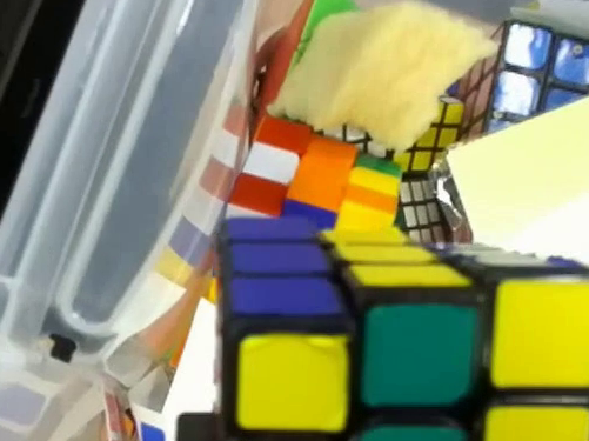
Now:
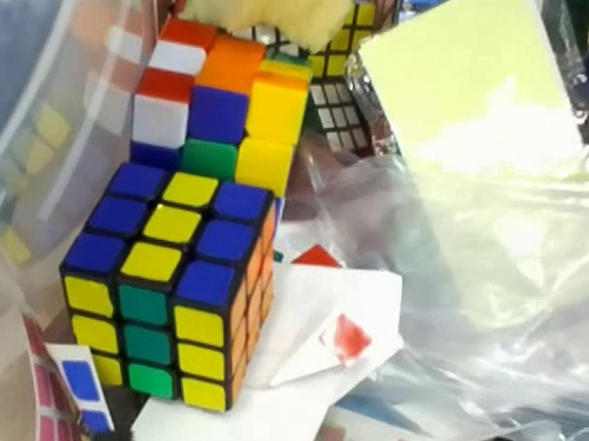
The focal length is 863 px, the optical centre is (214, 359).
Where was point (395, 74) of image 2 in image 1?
[481, 185]
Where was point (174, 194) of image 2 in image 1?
hidden
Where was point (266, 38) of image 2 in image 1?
[355, 136]
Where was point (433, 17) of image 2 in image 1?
[522, 129]
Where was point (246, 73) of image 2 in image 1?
[336, 185]
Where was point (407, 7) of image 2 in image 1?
[497, 116]
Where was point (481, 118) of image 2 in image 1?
[563, 233]
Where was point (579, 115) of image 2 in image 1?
out of view
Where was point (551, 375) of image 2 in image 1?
out of view
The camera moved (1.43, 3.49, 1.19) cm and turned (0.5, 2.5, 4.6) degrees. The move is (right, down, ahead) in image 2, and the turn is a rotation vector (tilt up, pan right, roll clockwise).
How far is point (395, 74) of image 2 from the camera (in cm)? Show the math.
Same point in image 1: (481, 185)
Lens distortion: small
Corrected for the turn = (481, 185) rotated by (-0.5, -2.5, -4.6) degrees = (426, 176)
Disparity in y = 176 - 74 = 102 px
Pixels from centre = 176 - 359 = -183 px
Depth = (focal length × move down - pixels from centre × move ahead) / disparity = (863 × 3.49 - (-183) × 1.19) / 102 = (3011.87 - (-217.77)) / 102 = 3229.64 / 102 = 31.7 cm
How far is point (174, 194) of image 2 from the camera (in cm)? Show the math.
Same point in image 1: hidden, so can't triangulate
Depth by eye ≈ 29.2 cm
